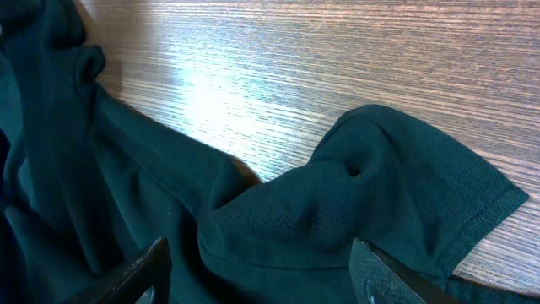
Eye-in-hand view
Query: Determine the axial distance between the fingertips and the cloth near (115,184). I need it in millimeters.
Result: roughly 101 mm
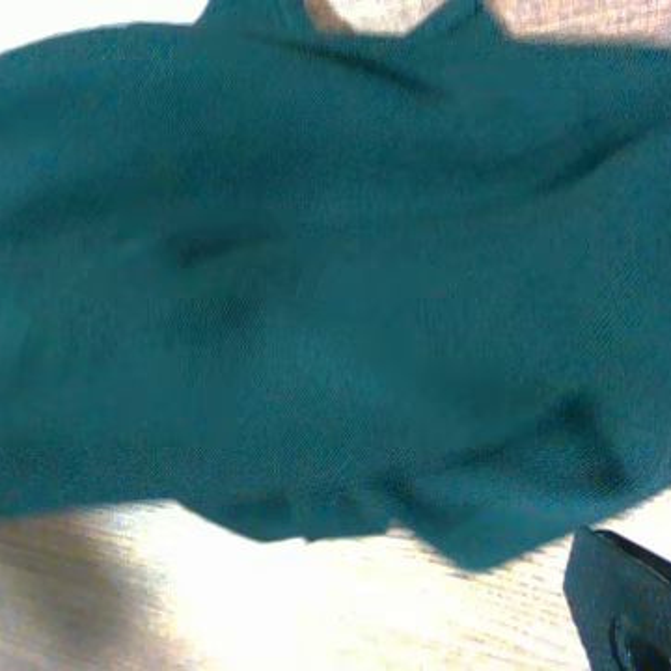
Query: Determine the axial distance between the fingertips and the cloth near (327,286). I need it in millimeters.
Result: roughly 104 mm
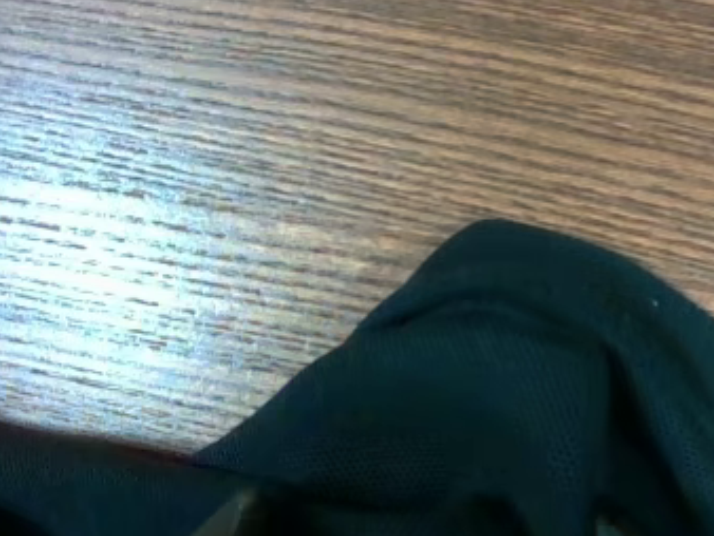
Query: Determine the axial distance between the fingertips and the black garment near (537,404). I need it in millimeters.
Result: roughly 12 mm
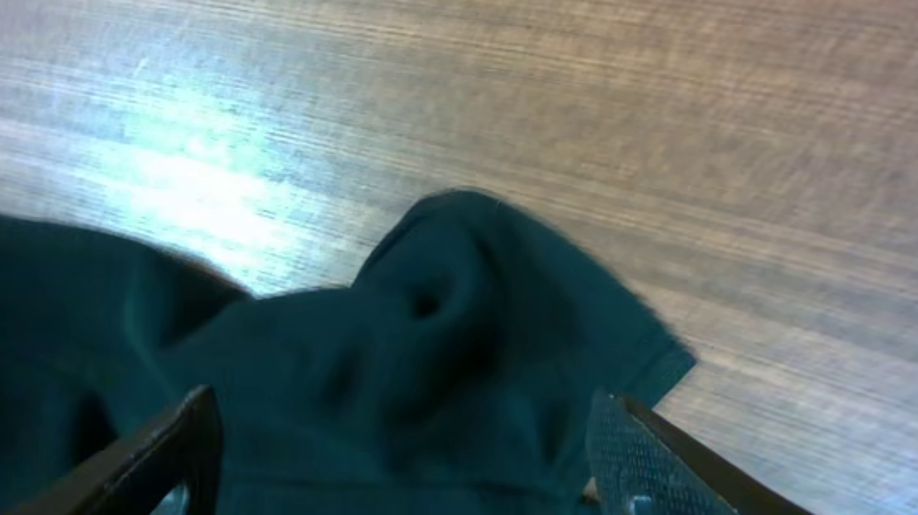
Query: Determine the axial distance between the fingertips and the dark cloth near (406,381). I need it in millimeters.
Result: roughly 46 mm
